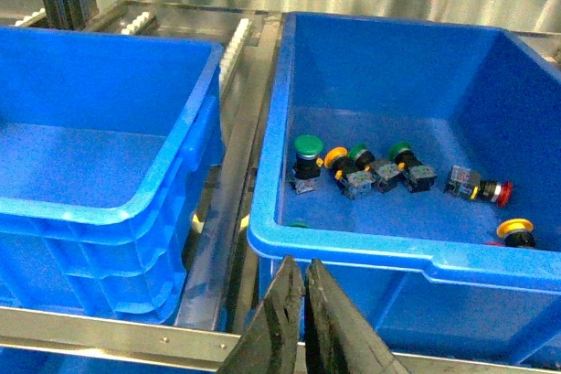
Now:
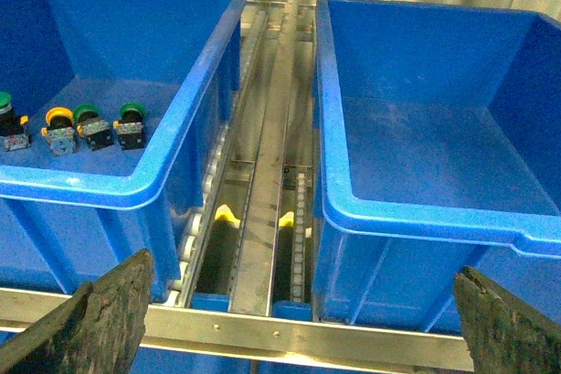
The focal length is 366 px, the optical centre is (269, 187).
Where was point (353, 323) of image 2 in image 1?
hidden
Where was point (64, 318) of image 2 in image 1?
on the gripper
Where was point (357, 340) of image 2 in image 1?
hidden
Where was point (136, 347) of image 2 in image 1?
on the gripper
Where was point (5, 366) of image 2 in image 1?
on the gripper
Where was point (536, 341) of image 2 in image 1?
on the gripper
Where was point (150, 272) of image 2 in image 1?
on the gripper
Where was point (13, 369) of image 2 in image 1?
on the gripper
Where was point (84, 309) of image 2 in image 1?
on the gripper
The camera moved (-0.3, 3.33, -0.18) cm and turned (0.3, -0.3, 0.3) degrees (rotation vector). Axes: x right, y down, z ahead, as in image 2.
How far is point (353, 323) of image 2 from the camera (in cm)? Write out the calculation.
Match in image 1: hidden, so can't triangulate
Estimated depth ≈ 33.0 cm
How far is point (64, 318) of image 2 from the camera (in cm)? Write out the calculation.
Match in image 1: it moves with the camera, so can't triangulate
Estimated depth ≈ 7.1 cm
